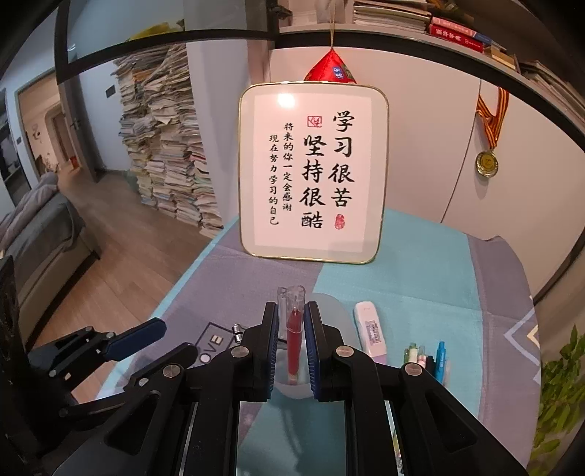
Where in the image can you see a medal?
[486,163]

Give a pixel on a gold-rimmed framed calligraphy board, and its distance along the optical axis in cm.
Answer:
(313, 172), 26.9 cm

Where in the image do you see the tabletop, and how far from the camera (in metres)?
[421, 293], 0.265 metres

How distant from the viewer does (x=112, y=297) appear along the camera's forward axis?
2.862ft

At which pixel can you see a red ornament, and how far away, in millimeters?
(331, 70), 347 millimeters

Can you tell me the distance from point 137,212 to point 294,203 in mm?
1576

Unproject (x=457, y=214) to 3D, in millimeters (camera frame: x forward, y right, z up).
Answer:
(486, 455, 98)

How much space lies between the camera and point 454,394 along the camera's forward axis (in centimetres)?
16.5

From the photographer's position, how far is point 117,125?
145.9 cm

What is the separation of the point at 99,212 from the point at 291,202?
2.098m

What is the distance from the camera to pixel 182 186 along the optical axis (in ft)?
3.377

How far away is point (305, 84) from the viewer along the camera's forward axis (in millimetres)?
229

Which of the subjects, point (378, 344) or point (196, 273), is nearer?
point (378, 344)

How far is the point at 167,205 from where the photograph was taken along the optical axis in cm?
123.5

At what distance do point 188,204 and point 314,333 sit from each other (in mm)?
1191

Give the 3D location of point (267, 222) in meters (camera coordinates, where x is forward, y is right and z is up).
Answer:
(0.301, -0.032, 0.037)

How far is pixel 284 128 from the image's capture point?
10.00 inches

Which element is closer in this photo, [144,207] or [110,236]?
[110,236]

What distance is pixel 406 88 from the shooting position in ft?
1.156

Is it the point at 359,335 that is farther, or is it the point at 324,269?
the point at 324,269

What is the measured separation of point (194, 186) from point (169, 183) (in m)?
0.238

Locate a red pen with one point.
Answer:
[294,342]
